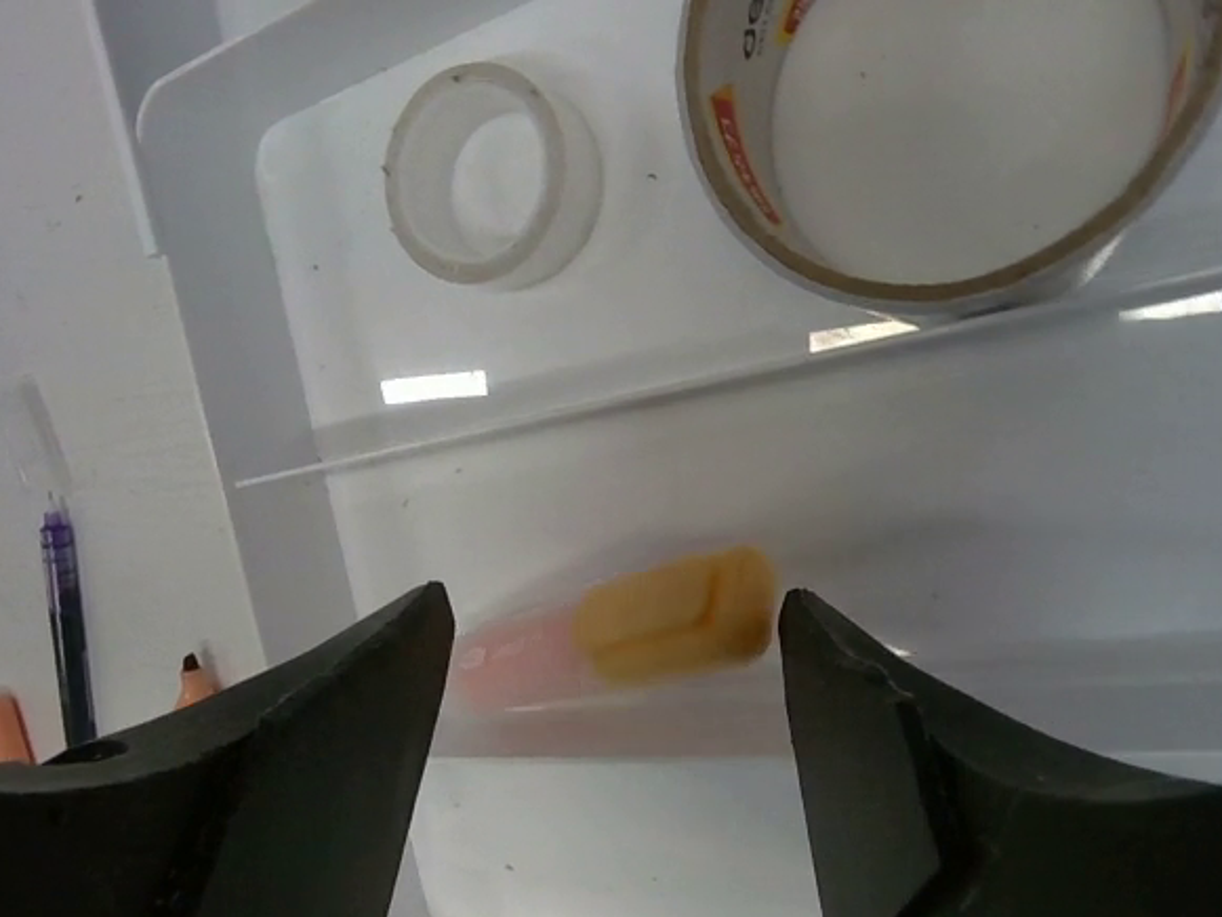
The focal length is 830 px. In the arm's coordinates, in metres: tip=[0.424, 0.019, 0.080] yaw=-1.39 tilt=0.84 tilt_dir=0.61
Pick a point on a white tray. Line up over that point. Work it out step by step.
White tray: pixel (1056, 499)
Spot straight below the gripper: (712, 560)
Gap right in the image ≈ 0.072 m
Gap up in the image ≈ 0.017 m
Image right, in the arm's axes = (cos(yaw), sin(yaw)) = (cos(-1.39), sin(-1.39)) = (0.180, -0.984)
Image up, in the arm's axes = (-sin(yaw), cos(yaw)) = (0.984, 0.180)
Move = gap right × image right + gap up × image up = 0.072 × (0.180, -0.984) + 0.017 × (0.984, 0.180) = (0.030, -0.068) m
Target = tip + move = (0.424, 0.019) + (0.030, -0.068) = (0.454, -0.049) m
Distance to move = √(0.030² + (-0.068)²) = 0.074 m
Lined up already (within 0.02 m)? 0.074 ≥ 0.02, so no
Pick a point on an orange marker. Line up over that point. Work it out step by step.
Orange marker: pixel (192, 678)
Spot straight below the gripper: (712, 560)
Gap right in the image ≈ -0.196 m
Gap up in the image ≈ -0.062 m
Image right, in the arm's axes = (cos(yaw), sin(yaw)) = (cos(-1.39), sin(-1.39)) = (0.180, -0.984)
Image up, in the arm's axes = (-sin(yaw), cos(yaw)) = (0.984, 0.180)
Move = gap right × image right + gap up × image up = -0.196 × (0.180, -0.984) + (-0.062) × (0.984, 0.180) = (-0.096, 0.182) m
Target = tip + move = (0.424, 0.019) + (-0.096, 0.182) = (0.328, 0.201) m
Distance to move = √((-0.096)² + 0.182²) = 0.206 m
Lined up already (within 0.02 m)? 0.206 ≥ 0.02, so no
